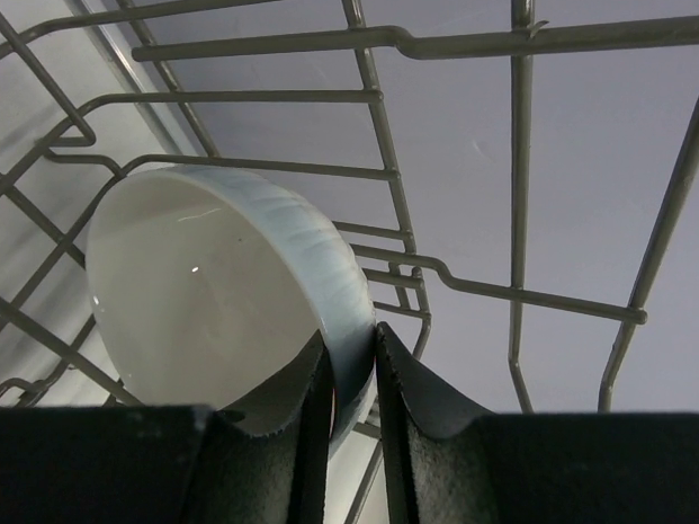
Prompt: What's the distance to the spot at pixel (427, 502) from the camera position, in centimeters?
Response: 5.3 centimeters

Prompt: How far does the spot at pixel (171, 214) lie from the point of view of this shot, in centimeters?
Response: 17.2 centimeters

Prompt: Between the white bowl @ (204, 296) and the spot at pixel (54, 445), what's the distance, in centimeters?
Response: 16.9 centimeters

